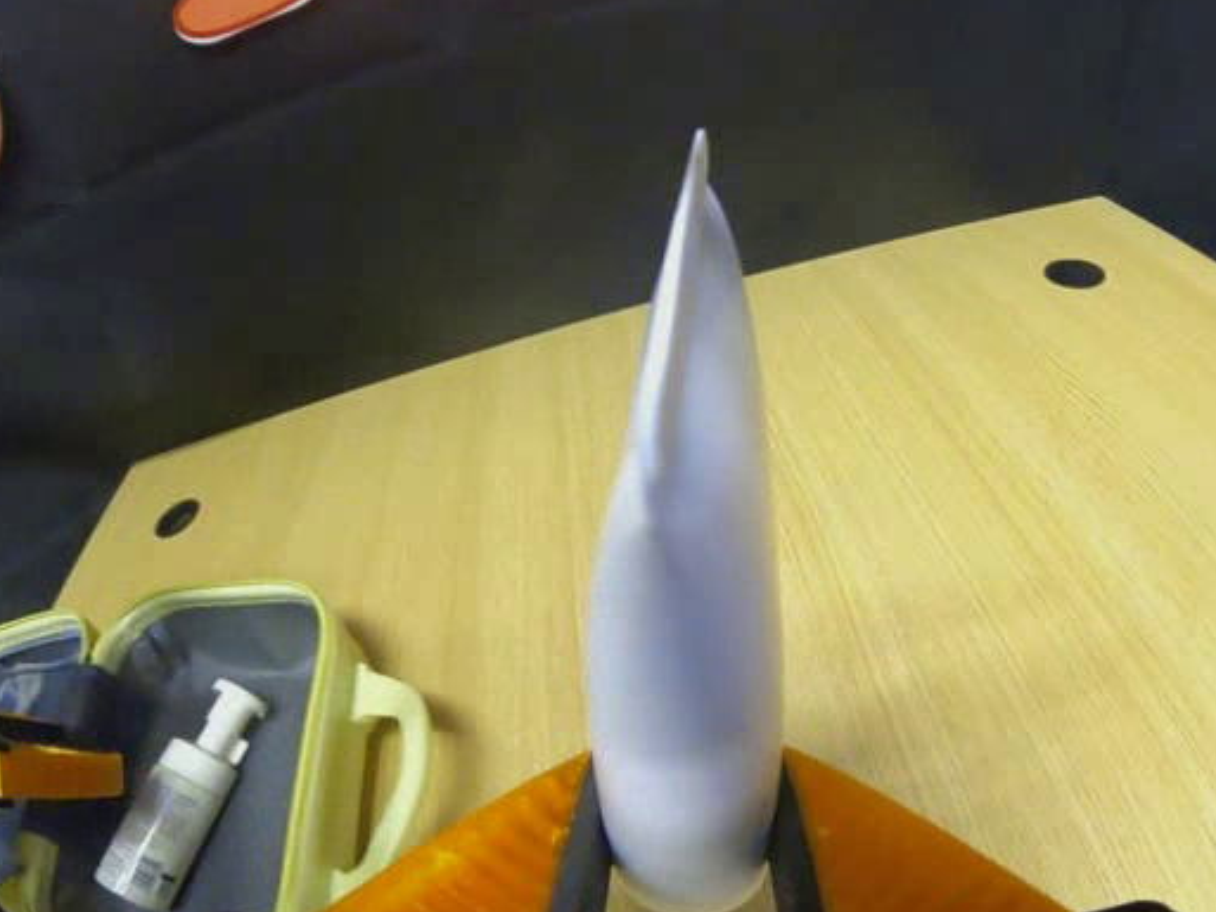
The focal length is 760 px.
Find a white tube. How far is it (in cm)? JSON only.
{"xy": [681, 626], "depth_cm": 9.7}
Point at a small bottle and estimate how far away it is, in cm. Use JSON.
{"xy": [186, 785], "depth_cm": 29.8}
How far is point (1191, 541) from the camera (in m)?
0.351
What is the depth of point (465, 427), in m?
0.597
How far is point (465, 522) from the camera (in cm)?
50.7
